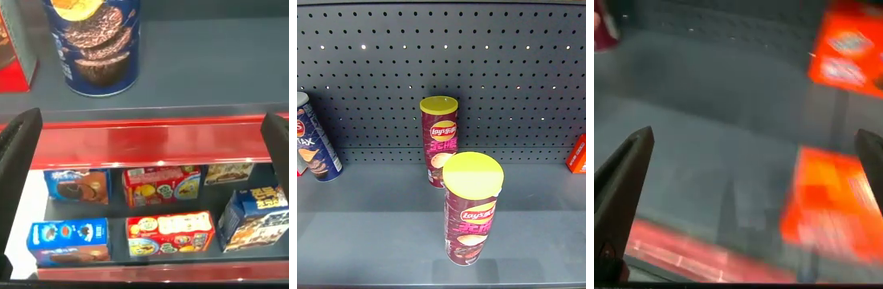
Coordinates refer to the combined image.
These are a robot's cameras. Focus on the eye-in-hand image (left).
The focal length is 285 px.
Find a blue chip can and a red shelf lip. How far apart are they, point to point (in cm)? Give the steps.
Blue chip can: pixel (99, 37), depth ≈ 19.9 cm
Red shelf lip: pixel (137, 137), depth ≈ 22.0 cm
Gap across the image ≈ 7.6 cm
Depth gap = 22.0 − 19.9 = 2.1 cm
Straight-line distance = √(gap across the image² + depth gap²) = √(7.6² + 2.1²) = 7.9 cm
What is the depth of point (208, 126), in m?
0.219
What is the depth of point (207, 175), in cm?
58.6
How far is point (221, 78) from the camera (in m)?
0.250
